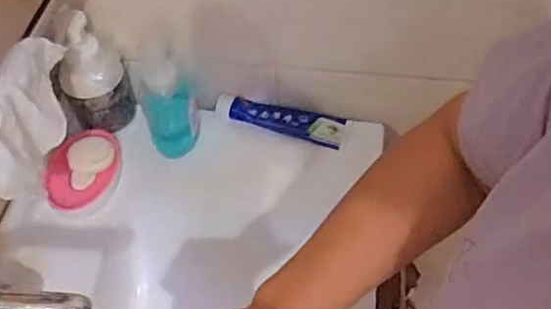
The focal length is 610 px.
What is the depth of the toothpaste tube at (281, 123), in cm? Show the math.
Endpoints: (216, 104), (343, 135)
Actual size: about 18.6 cm
Size in the image = sqrt((343 - 216)^2 + (135 - 104)^2) = 131 px
Distance = focal length * actual size / size in the image = 610 * 18.6 / 131 = 86.6 cm
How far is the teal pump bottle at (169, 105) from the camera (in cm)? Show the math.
Endpoints: (155, 53), (181, 157)
Actual size: about 14.1 cm
Size in the image = sqrt((181 - 155)^2 + (157 - 53)^2) = 107 px
Distance = focal length * actual size / size in the image = 610 * 14.1 / 107 = 80.4 cm
